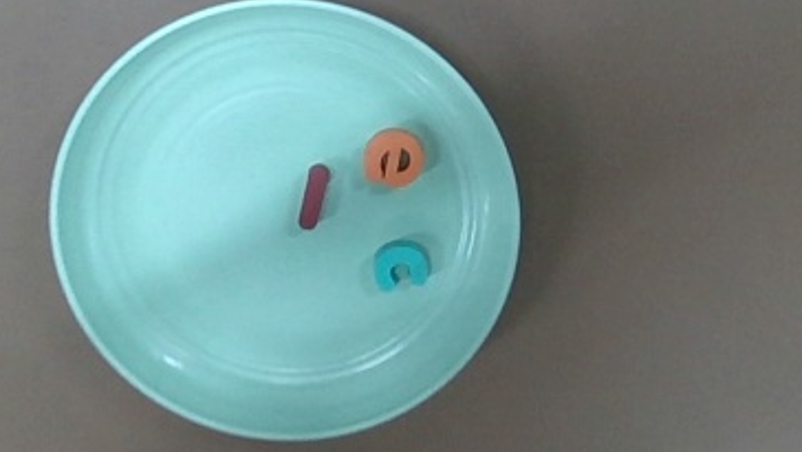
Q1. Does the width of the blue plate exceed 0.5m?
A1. No

